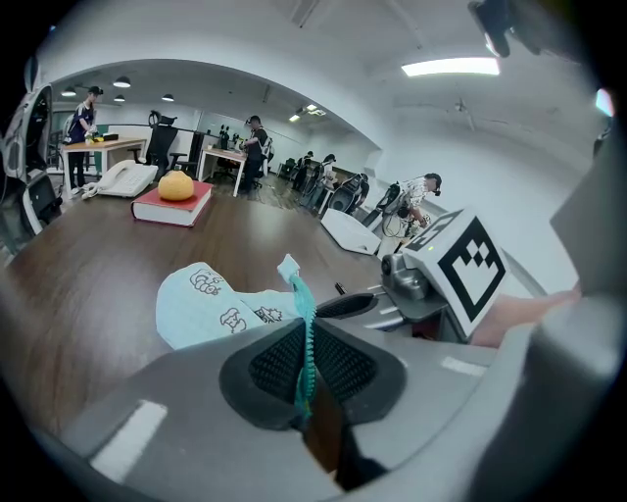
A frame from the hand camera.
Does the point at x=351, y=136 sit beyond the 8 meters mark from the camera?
nope

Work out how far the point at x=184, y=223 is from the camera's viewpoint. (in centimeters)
approx. 31.0 centimeters

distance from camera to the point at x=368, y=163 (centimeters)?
approx. 320.7 centimeters

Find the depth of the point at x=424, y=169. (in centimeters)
approx. 219.4 centimeters

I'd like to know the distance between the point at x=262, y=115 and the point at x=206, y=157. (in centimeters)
approx. 346.1 centimeters

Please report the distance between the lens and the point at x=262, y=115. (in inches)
approx. 156.9 inches

